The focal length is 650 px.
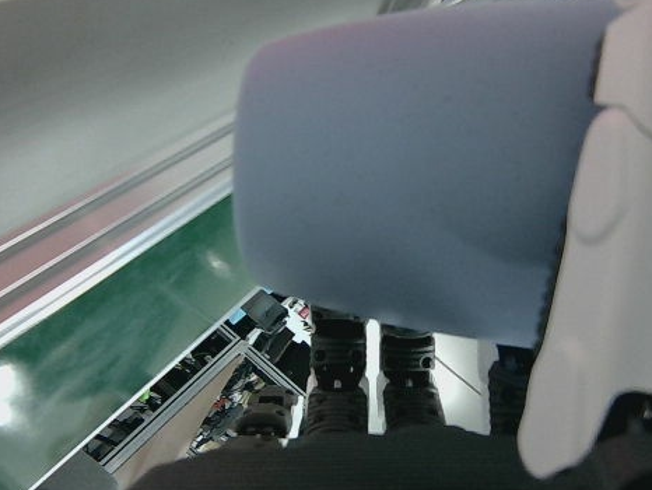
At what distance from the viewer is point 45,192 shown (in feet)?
2.04

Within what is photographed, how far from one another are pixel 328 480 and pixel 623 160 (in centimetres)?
5.3

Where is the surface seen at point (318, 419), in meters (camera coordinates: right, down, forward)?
(-0.002, 0.052, 0.193)

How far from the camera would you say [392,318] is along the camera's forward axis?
5.03 inches

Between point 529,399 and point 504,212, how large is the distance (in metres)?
0.03

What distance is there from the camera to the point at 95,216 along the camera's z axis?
1.145ft

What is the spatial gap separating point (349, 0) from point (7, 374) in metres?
0.71

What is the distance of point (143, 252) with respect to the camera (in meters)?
0.39

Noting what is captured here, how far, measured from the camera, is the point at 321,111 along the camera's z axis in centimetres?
11.4

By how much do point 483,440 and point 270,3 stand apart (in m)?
0.71

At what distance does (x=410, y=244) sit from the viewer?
0.11 meters

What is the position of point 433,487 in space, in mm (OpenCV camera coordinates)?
(14, 31, 82)

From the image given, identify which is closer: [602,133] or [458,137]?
[602,133]

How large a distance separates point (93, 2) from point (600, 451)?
1.735 ft

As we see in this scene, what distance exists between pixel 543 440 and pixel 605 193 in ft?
0.10

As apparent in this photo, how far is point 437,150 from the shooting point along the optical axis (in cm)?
10.5

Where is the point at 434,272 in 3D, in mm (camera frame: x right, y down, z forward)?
(19, 5, 114)

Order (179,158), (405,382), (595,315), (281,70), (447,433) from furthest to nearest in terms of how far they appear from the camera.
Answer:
(179,158) → (405,382) → (281,70) → (447,433) → (595,315)

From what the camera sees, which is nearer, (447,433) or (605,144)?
(605,144)

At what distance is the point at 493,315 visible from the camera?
0.12 metres

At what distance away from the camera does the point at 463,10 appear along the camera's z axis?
0.11m

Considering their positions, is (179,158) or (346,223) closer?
(346,223)

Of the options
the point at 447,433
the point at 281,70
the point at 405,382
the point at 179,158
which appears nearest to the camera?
the point at 447,433
